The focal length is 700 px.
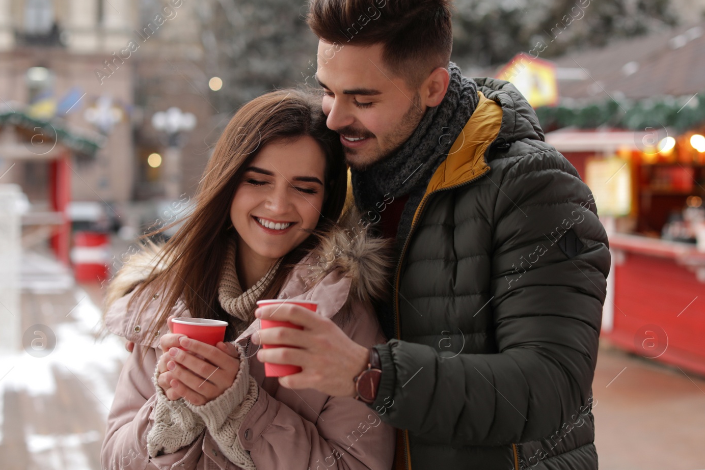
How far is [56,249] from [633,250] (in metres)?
11.8

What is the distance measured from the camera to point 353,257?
75.1 inches

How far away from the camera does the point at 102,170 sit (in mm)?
34460

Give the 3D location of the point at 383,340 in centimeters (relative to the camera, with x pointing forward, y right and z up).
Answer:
(197, 9, -30)

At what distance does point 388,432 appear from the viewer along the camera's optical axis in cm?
188

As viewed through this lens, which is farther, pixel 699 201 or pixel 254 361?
pixel 699 201

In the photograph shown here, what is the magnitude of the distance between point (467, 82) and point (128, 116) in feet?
72.3

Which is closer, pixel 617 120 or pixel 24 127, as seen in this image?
pixel 617 120

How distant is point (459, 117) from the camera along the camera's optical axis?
6.61 ft

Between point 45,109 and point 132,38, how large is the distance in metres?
20.6

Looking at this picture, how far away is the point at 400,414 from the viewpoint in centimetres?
148

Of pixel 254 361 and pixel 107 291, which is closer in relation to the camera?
pixel 254 361

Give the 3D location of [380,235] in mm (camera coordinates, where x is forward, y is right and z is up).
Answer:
(2128, 86, 0)

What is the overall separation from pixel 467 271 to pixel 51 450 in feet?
14.9

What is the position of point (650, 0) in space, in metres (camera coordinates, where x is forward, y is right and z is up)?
(17.74, 7.49, 5.90)

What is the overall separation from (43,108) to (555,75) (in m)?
12.9

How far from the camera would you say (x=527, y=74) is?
9.59 meters

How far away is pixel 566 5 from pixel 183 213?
693 inches

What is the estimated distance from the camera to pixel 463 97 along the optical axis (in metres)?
2.07

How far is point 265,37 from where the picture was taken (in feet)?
61.8

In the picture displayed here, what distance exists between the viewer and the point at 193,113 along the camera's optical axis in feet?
83.4

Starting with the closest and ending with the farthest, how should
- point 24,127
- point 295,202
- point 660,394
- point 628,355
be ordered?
point 295,202 < point 660,394 < point 628,355 < point 24,127

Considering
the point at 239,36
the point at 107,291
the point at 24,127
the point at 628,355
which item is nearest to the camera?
the point at 107,291
